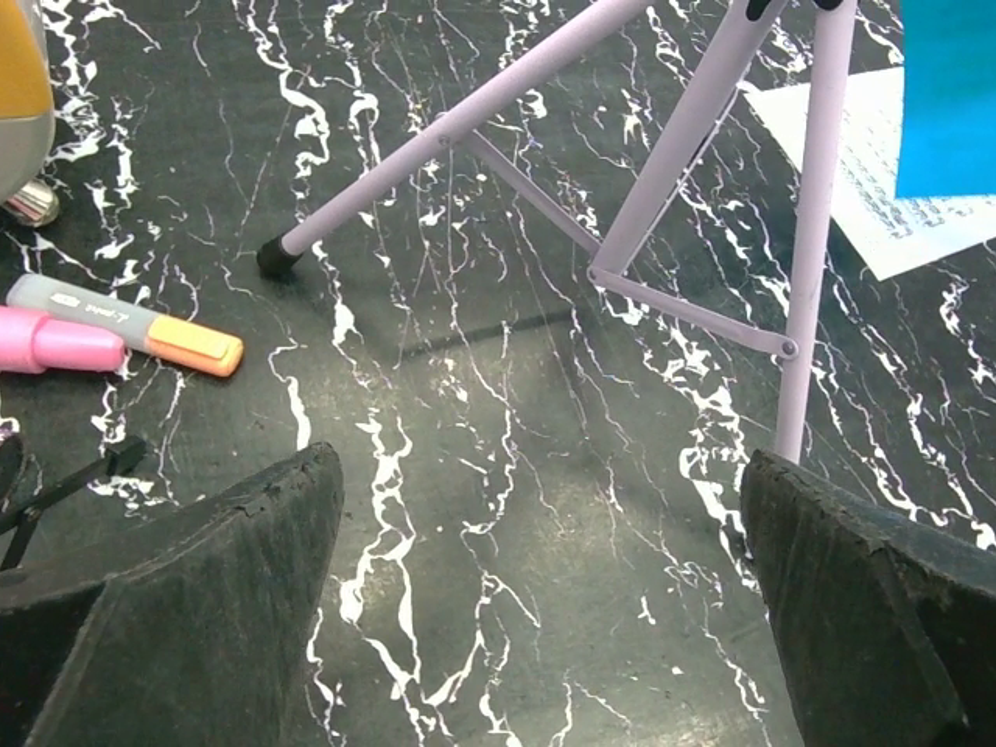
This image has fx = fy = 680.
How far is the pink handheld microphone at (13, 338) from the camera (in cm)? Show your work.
Physical span ≈ 3.1 cm
Edges: (10, 371), (17, 309)
Span in the image = √((17 - 10)² + (371 - 309)²) = 62 px
Depth = focal length × physical span / span in the image = 680 × 3.1 / 62 = 34.0 cm
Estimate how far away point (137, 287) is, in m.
0.381
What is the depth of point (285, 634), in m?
0.118
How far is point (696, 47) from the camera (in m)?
0.620
